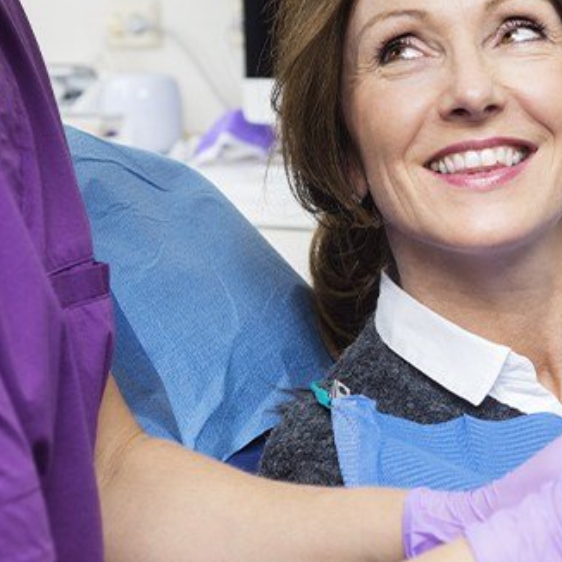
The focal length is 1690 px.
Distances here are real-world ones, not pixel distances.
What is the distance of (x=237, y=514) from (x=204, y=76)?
211cm

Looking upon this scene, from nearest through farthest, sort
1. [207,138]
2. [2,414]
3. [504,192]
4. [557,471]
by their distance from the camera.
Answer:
[2,414] → [557,471] → [504,192] → [207,138]

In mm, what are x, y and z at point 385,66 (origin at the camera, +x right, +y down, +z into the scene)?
(93, -191, 1498)

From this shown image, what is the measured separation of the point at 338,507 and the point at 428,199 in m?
0.33

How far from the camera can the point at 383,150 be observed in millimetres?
1467

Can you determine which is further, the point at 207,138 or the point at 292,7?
the point at 207,138

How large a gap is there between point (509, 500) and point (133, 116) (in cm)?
198

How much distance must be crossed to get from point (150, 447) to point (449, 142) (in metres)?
0.38

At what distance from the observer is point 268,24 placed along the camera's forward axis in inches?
108

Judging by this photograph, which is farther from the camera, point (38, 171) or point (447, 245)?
point (447, 245)

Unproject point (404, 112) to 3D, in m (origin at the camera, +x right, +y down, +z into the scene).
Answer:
(0.11, -0.15, 1.46)

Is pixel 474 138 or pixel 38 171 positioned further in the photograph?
pixel 474 138

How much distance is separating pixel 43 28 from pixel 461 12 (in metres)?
2.05

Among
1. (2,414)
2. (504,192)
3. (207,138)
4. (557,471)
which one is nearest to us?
(2,414)

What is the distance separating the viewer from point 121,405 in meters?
1.28

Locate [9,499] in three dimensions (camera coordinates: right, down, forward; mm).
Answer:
(-131, 105, 836)

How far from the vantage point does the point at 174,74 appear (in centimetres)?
329

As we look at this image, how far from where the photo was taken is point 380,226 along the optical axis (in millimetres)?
1599

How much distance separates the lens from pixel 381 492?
1.22 m

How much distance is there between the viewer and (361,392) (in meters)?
1.43

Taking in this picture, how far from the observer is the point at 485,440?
4.44 ft

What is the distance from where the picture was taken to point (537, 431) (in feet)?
4.45

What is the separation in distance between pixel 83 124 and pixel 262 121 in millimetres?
426
